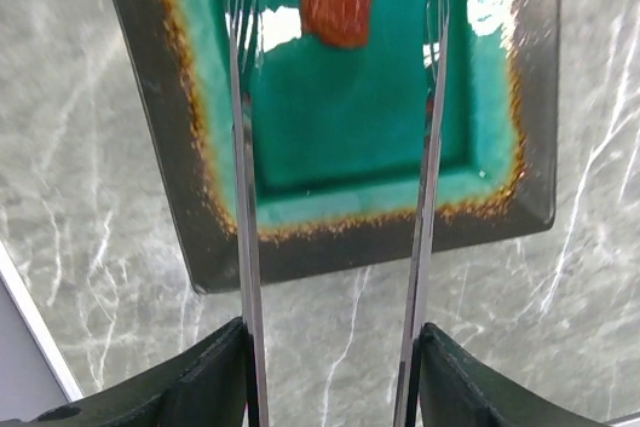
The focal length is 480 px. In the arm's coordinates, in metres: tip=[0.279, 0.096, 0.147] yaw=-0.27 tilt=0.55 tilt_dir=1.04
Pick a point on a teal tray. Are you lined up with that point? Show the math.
Teal tray: at (338, 113)
Going straight down, the gripper lands at: (311, 232)
Gap right in the picture ≈ 0.016 m
Gap up in the picture ≈ 0.062 m
Picture right, in the arm's axes = (cos(yaw), sin(yaw)) = (cos(-0.27), sin(-0.27)) = (0.964, -0.267)
Picture up, in the arm's axes = (-sin(yaw), cos(yaw)) = (0.267, 0.964)
Move = gap right * picture right + gap up * picture up = 0.016 * (0.964, -0.267) + 0.062 * (0.267, 0.964) = (0.032, 0.055) m
Target = tip + move = (0.279, 0.096) + (0.032, 0.055) = (0.311, 0.151) m
Length of the move = sqrt(0.032^2 + 0.055^2) = 0.064 m
Lined up (within 0.02 m)? 0.064 >= 0.02, so no
